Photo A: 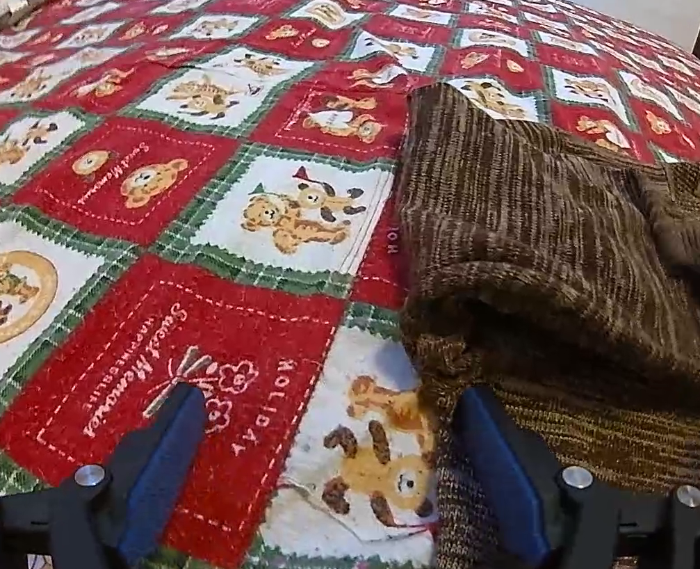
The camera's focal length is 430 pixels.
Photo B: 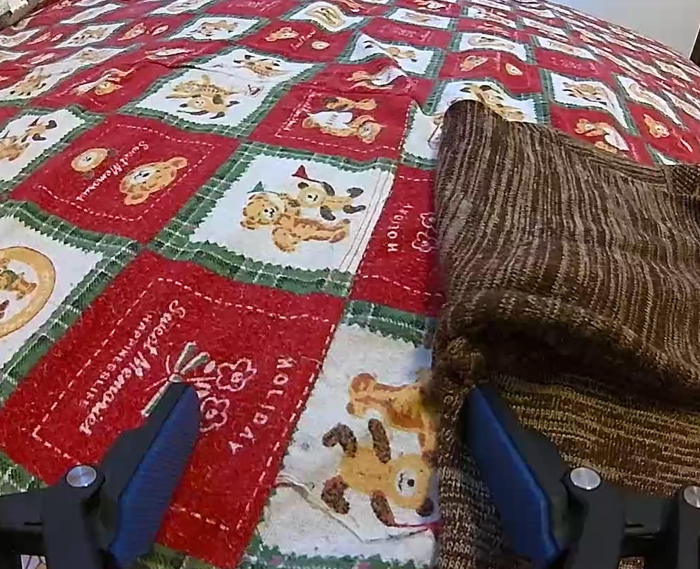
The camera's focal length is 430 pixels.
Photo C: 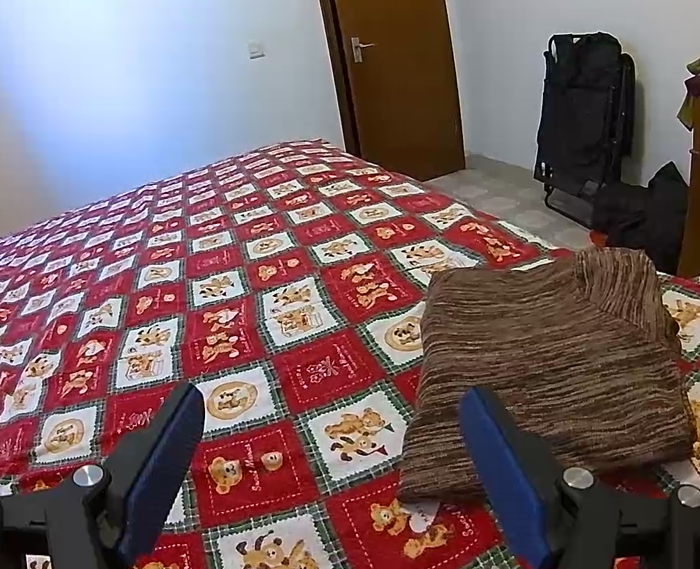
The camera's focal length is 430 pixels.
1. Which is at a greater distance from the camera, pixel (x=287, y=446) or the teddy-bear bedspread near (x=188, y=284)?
The teddy-bear bedspread near (x=188, y=284) lies farther out.
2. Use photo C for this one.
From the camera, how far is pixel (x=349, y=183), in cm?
I'd say 90.3 centimetres.
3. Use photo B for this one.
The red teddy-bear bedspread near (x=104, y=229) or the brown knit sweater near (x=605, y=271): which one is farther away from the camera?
It would be the red teddy-bear bedspread.
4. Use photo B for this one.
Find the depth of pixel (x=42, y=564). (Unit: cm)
It's roughly 7.0 centimetres from the lens.
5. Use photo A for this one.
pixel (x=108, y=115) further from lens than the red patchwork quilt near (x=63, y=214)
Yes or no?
yes
